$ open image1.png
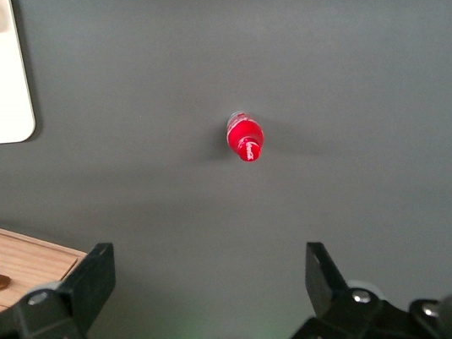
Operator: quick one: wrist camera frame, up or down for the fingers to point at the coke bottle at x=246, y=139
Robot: up
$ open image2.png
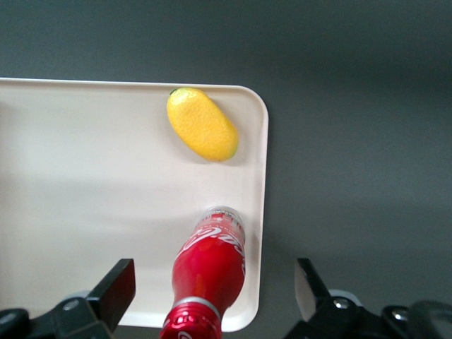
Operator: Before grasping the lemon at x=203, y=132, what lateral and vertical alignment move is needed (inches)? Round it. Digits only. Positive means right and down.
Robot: -1, -3
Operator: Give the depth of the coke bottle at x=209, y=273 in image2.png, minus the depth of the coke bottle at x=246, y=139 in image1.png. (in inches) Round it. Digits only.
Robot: -9
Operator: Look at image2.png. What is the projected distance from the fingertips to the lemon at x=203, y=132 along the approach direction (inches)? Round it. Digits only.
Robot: 4
